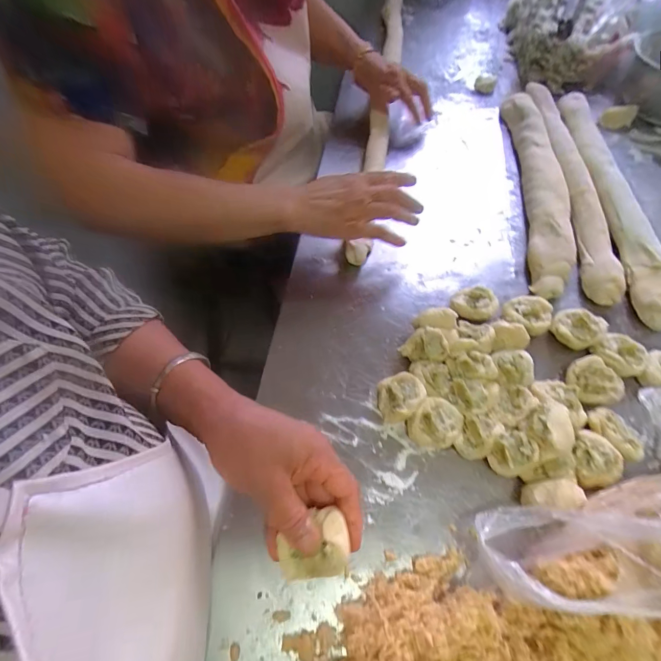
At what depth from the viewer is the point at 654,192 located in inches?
21.20

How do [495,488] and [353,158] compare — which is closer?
[495,488]

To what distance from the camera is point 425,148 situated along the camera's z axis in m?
0.60

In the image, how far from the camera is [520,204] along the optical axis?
537 millimetres

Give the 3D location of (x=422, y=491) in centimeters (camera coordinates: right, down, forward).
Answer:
(8.9, 15.6, 35.0)

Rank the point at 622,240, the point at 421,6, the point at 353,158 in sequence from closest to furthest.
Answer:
the point at 622,240, the point at 353,158, the point at 421,6

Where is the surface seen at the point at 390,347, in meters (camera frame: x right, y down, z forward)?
(0.070, 0.019, 0.418)

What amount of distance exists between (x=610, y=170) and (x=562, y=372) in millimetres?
326

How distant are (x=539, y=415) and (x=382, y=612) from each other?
0.722ft

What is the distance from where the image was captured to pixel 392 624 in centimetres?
28.1

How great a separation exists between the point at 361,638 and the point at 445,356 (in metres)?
0.26

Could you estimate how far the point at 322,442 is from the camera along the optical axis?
27.8cm

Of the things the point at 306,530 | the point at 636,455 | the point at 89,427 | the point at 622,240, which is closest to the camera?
the point at 89,427

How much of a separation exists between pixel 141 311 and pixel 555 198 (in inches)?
20.54

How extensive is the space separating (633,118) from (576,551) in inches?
26.37

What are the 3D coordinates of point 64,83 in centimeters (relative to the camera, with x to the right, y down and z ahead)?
(-25.1, -23.3, 34.0)

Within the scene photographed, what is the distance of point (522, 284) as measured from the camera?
46.5 centimetres

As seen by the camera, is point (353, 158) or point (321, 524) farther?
point (353, 158)

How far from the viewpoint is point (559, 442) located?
1.080 feet

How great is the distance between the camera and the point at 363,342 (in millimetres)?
428

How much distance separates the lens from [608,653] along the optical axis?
24.2cm

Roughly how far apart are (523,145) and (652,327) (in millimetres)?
325

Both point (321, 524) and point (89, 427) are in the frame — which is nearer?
point (89, 427)
